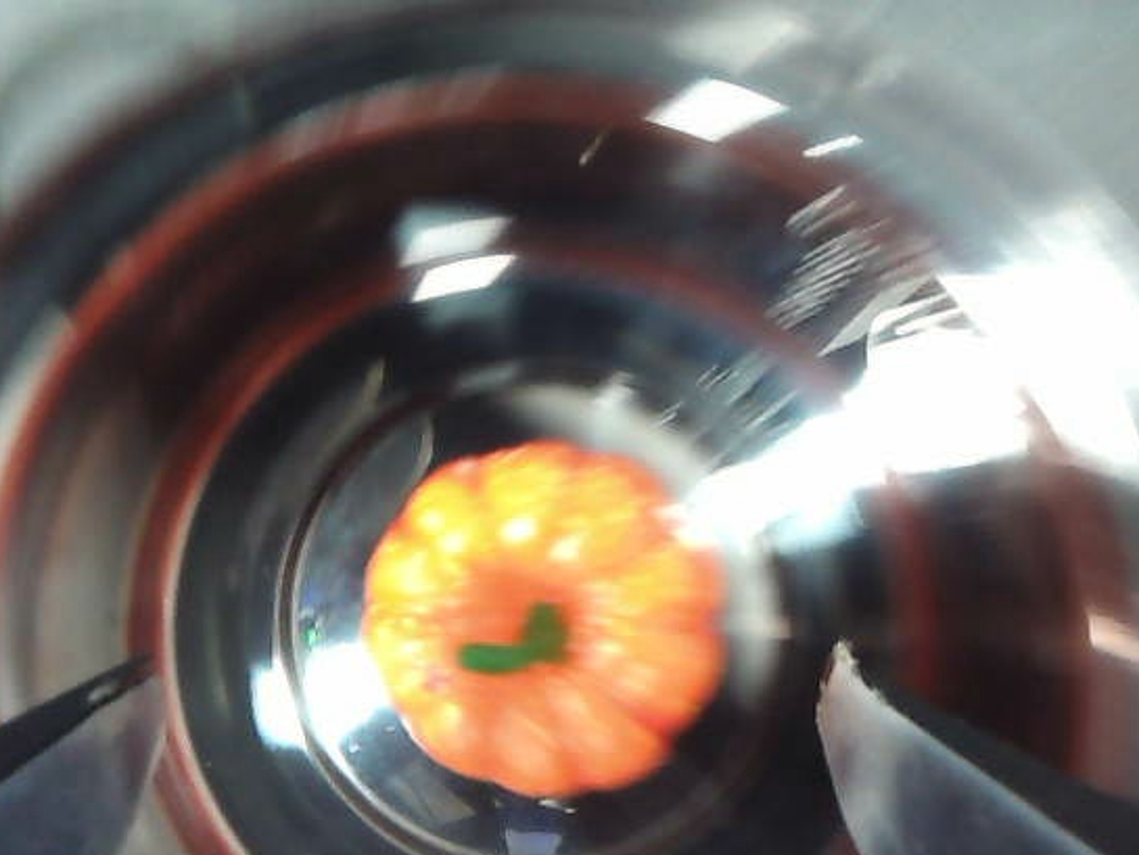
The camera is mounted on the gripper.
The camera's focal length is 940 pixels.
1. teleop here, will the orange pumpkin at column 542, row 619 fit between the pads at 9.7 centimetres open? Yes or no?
Yes.
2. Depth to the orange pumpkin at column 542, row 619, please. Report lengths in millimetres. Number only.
186
